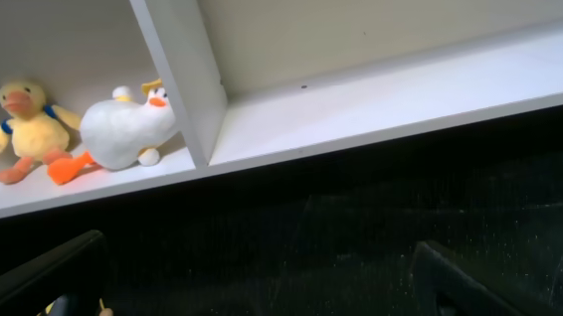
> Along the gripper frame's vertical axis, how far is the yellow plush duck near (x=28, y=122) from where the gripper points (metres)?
0.10 m down
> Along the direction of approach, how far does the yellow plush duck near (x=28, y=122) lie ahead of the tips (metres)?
0.30 m
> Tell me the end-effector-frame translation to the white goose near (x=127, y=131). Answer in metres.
0.14 m left, 0.08 m down and 0.22 m forward
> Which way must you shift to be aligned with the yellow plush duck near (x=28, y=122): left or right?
Left
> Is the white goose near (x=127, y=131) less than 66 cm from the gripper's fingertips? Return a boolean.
True
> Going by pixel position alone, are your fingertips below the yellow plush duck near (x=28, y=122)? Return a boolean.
True
